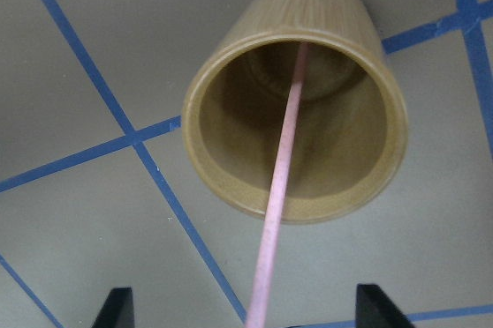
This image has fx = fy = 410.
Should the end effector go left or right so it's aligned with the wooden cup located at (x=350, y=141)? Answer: right
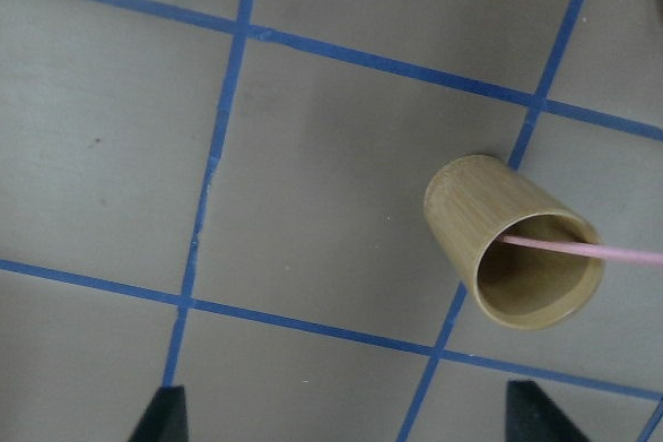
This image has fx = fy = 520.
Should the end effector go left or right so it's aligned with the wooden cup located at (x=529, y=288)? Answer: right
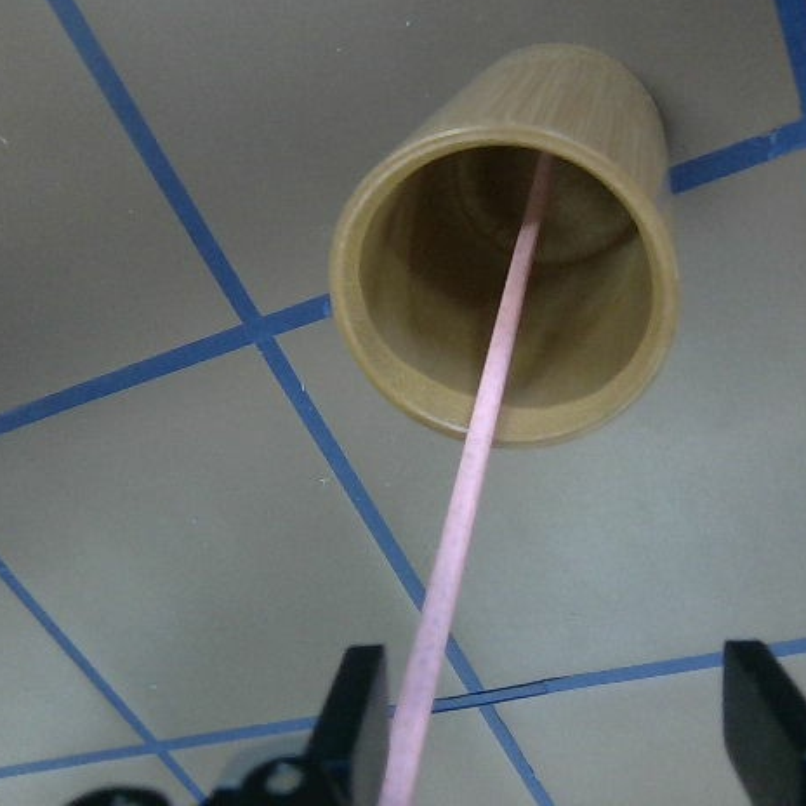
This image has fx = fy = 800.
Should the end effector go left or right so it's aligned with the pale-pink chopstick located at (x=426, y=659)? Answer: left
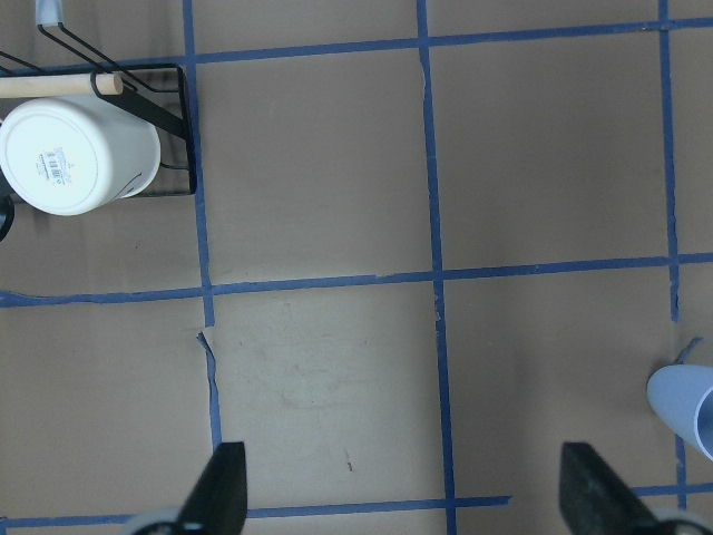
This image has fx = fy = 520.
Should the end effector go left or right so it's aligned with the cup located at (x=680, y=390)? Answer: right
